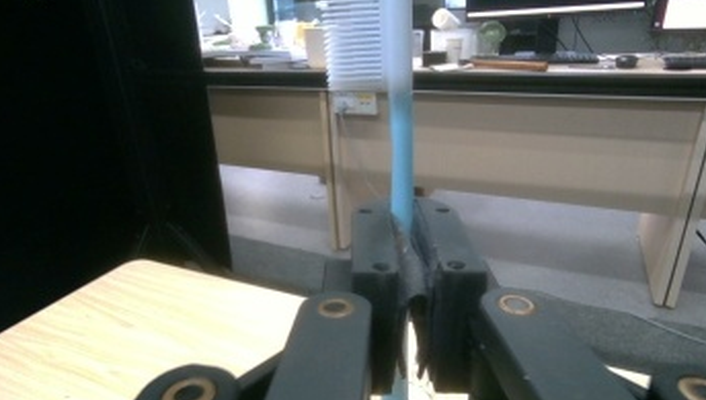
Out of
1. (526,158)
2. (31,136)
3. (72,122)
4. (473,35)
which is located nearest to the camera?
(31,136)

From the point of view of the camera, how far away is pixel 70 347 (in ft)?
1.458

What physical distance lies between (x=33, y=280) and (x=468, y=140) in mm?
1375

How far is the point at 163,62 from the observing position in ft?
4.288

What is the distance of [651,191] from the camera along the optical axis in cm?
133.2

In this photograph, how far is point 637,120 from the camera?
127.5cm

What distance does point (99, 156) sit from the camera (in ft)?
4.432

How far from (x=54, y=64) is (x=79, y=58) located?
2.92 inches

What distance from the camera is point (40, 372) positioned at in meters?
0.414

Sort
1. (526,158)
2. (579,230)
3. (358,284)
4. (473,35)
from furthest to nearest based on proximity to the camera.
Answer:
1. (579,230)
2. (473,35)
3. (526,158)
4. (358,284)

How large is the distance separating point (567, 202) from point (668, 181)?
28.2 cm

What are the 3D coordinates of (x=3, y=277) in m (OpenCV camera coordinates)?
(-0.903, 0.202, 1.153)

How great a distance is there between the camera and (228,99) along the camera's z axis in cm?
187.5

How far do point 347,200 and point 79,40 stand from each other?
3.459 ft

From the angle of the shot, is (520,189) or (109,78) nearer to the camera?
(109,78)

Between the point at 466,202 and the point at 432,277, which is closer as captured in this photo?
the point at 432,277

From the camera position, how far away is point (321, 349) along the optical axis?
6.1 cm

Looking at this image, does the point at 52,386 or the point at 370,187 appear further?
the point at 370,187

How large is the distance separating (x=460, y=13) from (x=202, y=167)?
1.238m

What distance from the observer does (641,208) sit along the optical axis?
4.479 ft

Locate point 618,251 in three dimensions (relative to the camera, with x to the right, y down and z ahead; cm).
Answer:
(109.1, 21.1, 180.5)

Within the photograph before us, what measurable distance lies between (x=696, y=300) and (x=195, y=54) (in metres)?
1.804

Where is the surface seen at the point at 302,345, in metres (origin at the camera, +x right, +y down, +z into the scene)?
(-0.007, 0.020, 0.062)
